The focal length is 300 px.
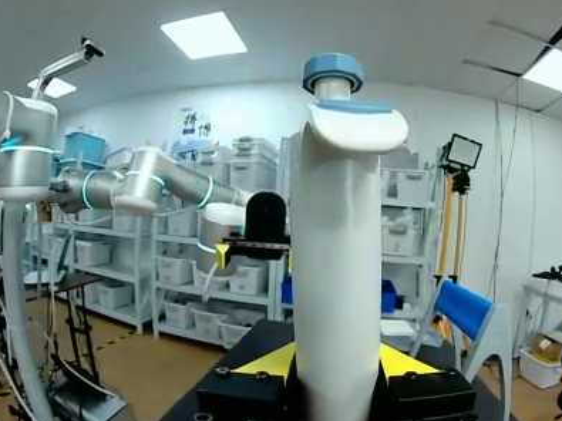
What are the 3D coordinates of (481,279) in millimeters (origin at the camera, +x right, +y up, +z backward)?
(1874, -634, -2317)

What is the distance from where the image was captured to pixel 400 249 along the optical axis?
201.2cm

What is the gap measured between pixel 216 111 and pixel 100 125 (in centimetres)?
191.3

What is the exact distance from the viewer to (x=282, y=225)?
50.4 cm

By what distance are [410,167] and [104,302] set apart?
3.438 m

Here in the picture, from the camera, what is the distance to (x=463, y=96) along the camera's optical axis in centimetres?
249.8

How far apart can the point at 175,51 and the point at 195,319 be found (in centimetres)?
243.1

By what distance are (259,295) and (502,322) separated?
215.4 centimetres

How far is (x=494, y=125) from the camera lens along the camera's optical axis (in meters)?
2.400

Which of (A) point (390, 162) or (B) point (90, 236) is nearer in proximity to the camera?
(A) point (390, 162)

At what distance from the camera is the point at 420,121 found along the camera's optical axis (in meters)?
2.587

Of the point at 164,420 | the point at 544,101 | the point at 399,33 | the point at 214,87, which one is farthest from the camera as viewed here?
the point at 214,87

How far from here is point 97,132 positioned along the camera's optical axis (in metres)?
3.544

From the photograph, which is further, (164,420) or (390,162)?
(390,162)

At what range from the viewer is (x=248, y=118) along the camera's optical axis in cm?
300.2

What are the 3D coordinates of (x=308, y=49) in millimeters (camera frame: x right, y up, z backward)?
(173, 1402, -2333)

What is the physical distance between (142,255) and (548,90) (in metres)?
4.383

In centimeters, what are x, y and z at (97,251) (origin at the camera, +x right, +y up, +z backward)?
(-209.1, -38.8, -290.0)

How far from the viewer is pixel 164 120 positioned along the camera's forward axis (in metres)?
3.262

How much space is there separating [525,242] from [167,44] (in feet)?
12.898

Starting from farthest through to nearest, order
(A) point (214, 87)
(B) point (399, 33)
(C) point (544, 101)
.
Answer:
(A) point (214, 87) → (C) point (544, 101) → (B) point (399, 33)

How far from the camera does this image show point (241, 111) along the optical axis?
303.1 centimetres

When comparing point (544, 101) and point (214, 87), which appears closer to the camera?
point (544, 101)
